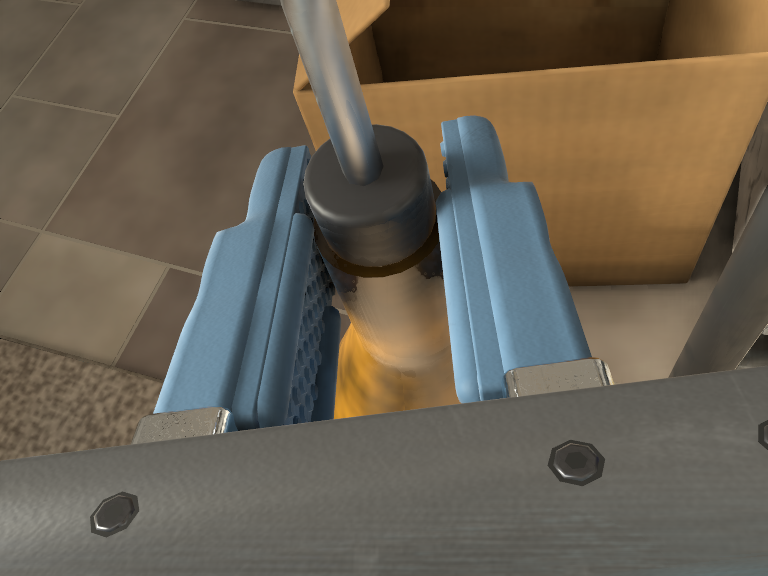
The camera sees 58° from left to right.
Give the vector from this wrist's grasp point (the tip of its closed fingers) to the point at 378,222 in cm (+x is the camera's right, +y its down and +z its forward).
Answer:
(-0.1, 1.1, -3.8)

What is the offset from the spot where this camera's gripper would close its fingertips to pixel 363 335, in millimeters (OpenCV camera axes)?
(-5, 32, 2)

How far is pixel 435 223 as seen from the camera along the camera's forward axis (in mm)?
129

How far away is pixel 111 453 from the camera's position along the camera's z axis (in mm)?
72

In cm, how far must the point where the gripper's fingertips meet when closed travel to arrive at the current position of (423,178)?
3.6

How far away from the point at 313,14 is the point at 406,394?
103 mm

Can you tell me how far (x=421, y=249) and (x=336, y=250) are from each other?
16 mm

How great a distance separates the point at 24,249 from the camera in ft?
2.263

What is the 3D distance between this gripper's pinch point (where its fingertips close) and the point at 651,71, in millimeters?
268

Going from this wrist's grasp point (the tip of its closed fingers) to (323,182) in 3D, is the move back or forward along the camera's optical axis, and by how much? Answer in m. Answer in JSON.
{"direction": "back", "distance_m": 0.033}

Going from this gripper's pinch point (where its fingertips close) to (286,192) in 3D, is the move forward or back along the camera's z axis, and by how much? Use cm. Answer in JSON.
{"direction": "back", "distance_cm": 2.2}

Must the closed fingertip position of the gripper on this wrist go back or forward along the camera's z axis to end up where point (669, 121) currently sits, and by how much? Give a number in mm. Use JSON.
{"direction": "forward", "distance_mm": 241}

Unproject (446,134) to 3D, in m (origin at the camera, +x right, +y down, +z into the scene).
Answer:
(0.012, -0.030, 0.136)

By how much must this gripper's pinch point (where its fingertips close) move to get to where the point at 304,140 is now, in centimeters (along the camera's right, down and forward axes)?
(-8.0, -12.7, 54.4)

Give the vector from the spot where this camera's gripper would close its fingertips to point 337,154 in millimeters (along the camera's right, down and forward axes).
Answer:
(-8, 0, -39)

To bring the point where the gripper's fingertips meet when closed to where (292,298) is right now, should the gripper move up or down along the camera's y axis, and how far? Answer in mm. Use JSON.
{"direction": "down", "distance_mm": 23}

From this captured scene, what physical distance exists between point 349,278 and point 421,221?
0.059ft

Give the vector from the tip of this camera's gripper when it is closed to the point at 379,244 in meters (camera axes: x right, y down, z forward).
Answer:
(-0.001, 0.014, -0.032)

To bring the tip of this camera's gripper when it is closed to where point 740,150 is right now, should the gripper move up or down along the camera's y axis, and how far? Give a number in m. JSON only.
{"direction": "up", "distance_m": 0.060}

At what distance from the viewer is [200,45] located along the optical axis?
793 mm
